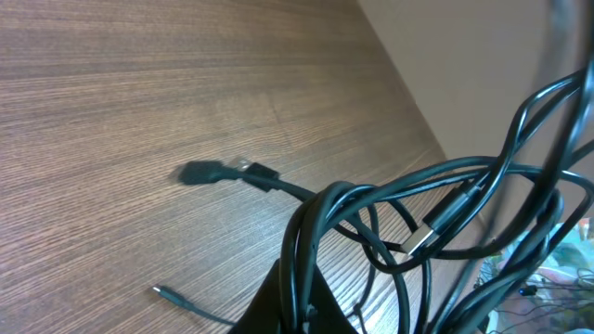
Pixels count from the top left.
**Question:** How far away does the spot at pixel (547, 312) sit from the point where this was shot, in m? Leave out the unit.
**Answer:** 2.00

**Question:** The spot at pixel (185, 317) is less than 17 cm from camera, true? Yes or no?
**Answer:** no

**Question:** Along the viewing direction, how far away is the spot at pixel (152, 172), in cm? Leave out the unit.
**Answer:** 31

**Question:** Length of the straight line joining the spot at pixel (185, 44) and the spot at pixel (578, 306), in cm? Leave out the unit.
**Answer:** 266

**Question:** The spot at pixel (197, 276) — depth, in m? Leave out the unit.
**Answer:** 0.30

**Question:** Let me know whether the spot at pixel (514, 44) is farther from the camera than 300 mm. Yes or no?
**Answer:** yes

